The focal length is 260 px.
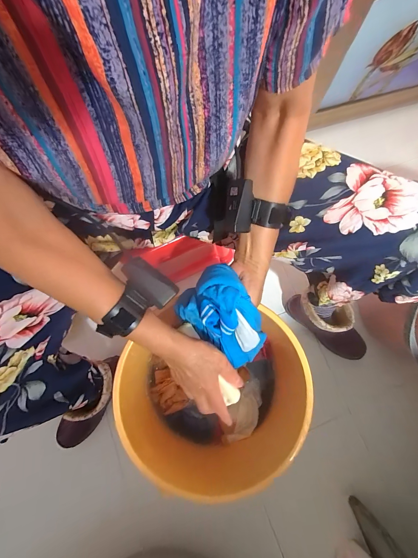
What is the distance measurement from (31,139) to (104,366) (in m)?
0.50

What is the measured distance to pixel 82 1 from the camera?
14.7cm

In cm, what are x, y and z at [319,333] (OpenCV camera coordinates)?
(30.1, 14.5, 70.8)

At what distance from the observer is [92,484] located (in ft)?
3.04

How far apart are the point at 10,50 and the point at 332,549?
102.5cm

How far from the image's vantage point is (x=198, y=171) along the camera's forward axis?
0.30m

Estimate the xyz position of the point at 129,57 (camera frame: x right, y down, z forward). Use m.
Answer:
(-0.055, -0.154, 0.175)

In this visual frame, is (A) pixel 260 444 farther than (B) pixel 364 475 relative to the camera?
No

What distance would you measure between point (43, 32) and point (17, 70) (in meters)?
0.03

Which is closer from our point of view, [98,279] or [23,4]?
[23,4]

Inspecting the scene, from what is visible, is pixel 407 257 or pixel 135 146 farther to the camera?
pixel 407 257

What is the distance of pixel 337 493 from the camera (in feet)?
2.25

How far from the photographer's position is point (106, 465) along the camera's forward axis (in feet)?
3.23

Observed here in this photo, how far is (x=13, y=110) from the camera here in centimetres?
18.8

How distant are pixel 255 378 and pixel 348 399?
0.35 m

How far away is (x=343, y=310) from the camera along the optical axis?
61.5cm

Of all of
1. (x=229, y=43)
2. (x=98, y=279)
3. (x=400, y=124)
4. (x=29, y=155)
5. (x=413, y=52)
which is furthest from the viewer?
(x=400, y=124)

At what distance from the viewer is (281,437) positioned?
1.429 ft

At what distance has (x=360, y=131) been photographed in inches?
40.85

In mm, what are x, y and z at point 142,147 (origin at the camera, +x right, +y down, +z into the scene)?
(-68, -134, 262)

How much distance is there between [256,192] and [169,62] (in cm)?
20.5

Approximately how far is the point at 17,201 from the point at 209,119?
198 mm

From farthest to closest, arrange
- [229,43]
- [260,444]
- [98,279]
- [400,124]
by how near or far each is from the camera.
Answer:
1. [400,124]
2. [260,444]
3. [98,279]
4. [229,43]
